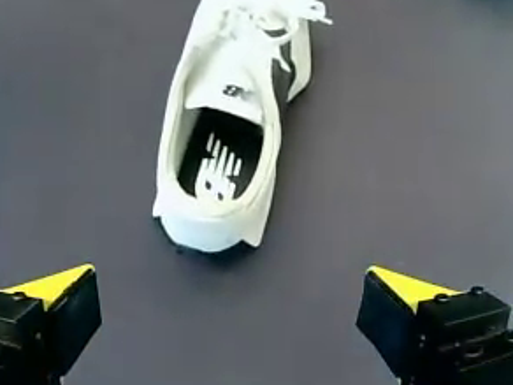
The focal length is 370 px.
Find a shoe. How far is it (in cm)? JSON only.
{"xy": [234, 102], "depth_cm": 24.2}
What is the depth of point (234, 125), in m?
0.287
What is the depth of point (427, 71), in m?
0.345
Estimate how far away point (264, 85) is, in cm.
24.8
